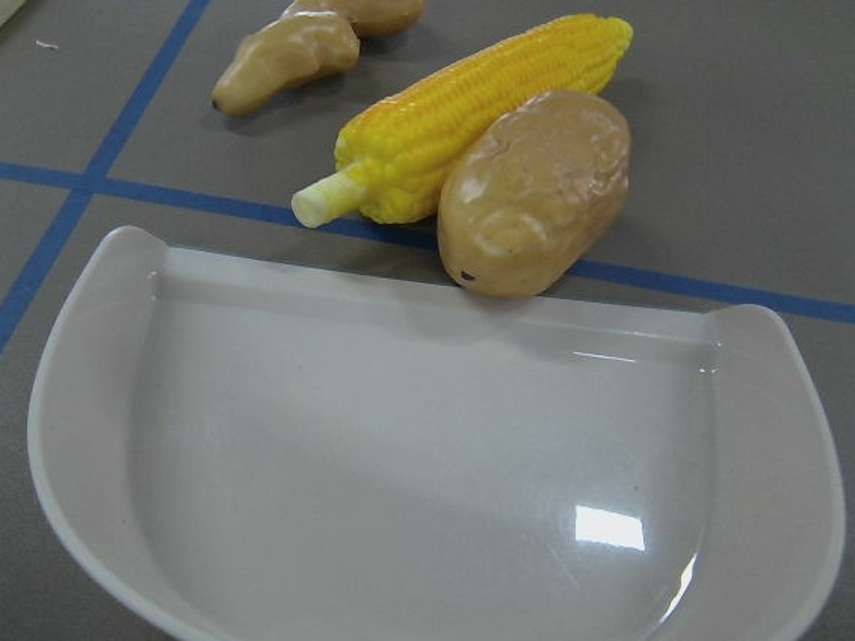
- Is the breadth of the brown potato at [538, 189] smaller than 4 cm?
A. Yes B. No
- B
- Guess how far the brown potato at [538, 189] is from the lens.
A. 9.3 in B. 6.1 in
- A
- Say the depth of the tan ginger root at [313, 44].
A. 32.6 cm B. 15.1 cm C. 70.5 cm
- A
